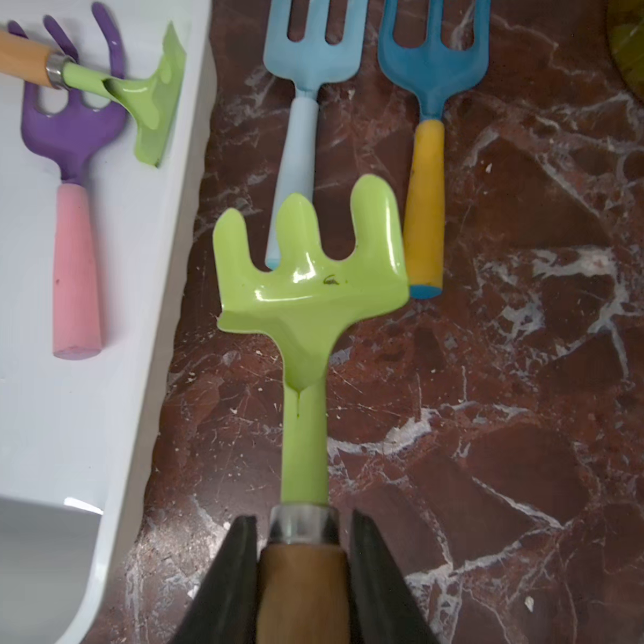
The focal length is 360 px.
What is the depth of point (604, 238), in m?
0.230
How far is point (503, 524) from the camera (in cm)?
21.8
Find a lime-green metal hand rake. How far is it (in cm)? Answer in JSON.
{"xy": [307, 290], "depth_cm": 13.2}
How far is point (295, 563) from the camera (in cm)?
7.5
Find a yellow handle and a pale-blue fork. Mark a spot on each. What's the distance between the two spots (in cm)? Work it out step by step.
Yellow handle: at (426, 184), depth ≈ 21.7 cm
Pale-blue fork: at (301, 111), depth ≈ 22.6 cm
Gap in the image plane ≈ 8.8 cm
Depth gap = 22.6 - 21.7 = 0.9 cm
Distance = √(gap in the image plane² + depth gap²) = √(8.8² + 0.9²) = 8.8 cm
